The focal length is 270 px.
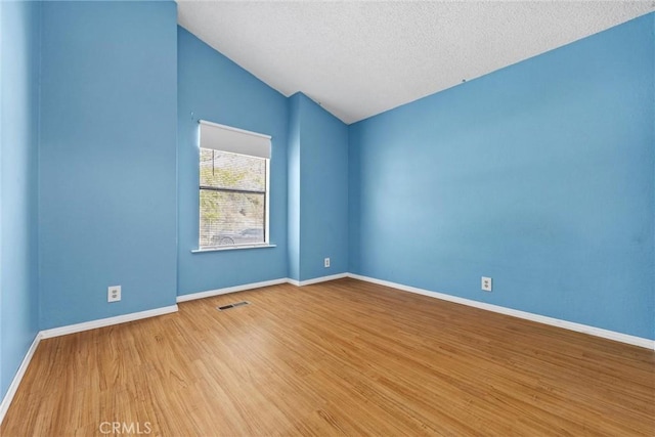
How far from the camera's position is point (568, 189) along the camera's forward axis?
249 centimetres

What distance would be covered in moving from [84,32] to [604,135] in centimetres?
467

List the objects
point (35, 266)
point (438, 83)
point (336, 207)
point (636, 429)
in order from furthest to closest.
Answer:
point (336, 207) → point (438, 83) → point (35, 266) → point (636, 429)

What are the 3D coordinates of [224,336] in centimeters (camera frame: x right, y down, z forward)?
(-88, 101, 229)

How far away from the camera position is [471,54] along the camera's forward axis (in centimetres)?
278

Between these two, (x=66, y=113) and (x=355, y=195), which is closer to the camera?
(x=66, y=113)

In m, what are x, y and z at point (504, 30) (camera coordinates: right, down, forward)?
(1.60, -1.71, 2.42)

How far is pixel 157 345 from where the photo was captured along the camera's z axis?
211cm

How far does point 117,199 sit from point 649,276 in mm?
4619

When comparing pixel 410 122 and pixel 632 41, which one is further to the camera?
pixel 410 122

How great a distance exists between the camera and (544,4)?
2.14 metres

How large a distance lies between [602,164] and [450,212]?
139 centimetres

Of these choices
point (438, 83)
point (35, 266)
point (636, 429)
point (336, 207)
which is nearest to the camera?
point (636, 429)

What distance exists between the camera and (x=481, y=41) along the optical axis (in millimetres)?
2592

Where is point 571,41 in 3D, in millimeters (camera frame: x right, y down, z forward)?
(2232, -1619, 2447)

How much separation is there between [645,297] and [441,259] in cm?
168

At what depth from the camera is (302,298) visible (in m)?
3.39

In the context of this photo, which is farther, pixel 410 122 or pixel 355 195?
pixel 355 195

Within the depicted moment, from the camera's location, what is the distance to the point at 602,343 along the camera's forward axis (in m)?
2.18

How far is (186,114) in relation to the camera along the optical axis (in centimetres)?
326

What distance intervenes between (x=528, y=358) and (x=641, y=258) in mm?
1294

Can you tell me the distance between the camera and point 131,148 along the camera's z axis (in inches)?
103

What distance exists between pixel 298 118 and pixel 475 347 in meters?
3.55
